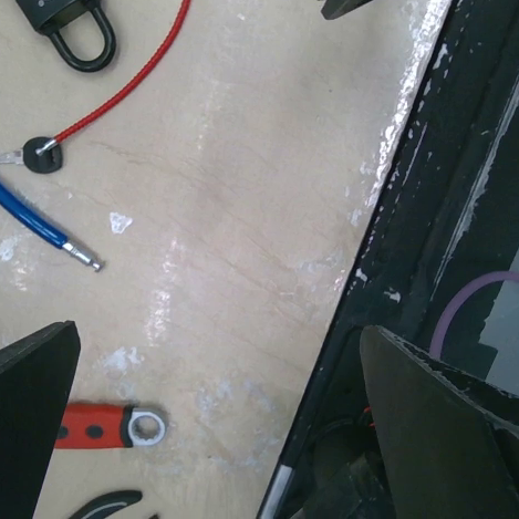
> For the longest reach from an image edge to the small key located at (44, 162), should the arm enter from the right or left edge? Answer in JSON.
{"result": "right"}
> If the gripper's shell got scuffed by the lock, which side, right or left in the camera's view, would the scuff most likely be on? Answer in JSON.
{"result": "left"}
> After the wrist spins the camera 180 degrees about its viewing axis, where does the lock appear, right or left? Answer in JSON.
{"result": "right"}
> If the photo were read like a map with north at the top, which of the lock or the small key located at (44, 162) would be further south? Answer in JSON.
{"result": "the small key"}
